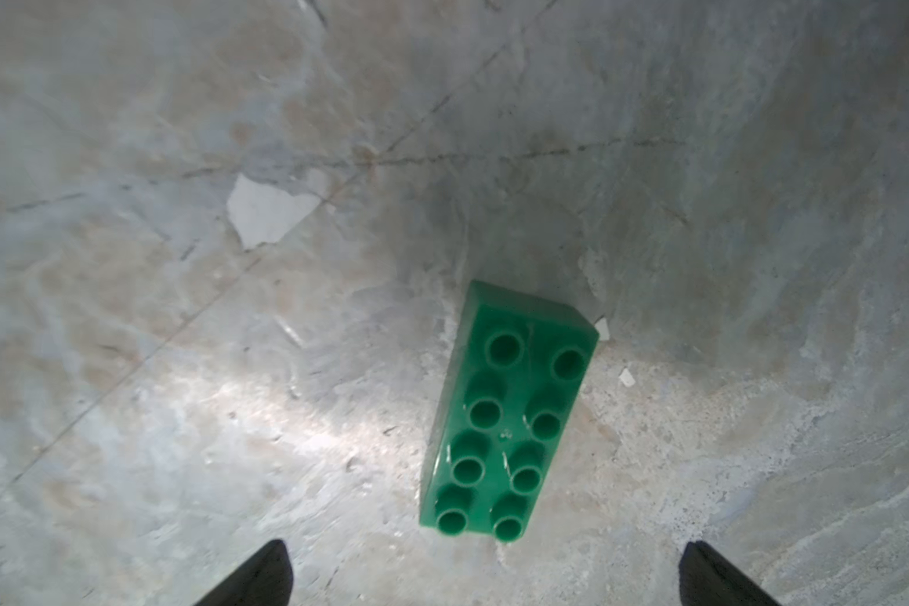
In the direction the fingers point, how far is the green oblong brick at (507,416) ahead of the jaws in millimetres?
20
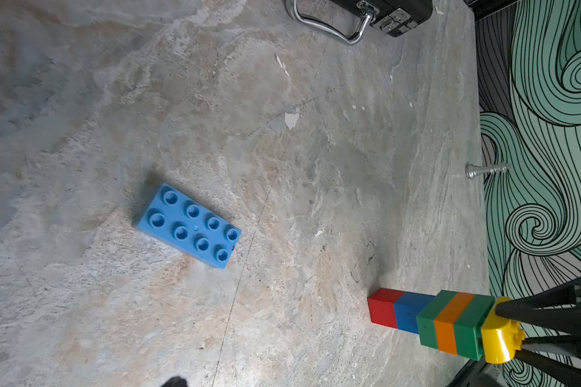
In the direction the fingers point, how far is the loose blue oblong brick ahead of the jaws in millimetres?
114
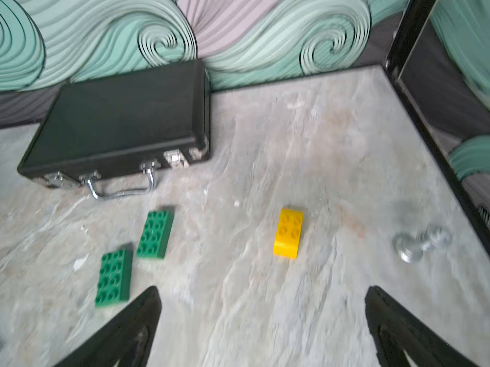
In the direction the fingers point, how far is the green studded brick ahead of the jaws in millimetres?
168
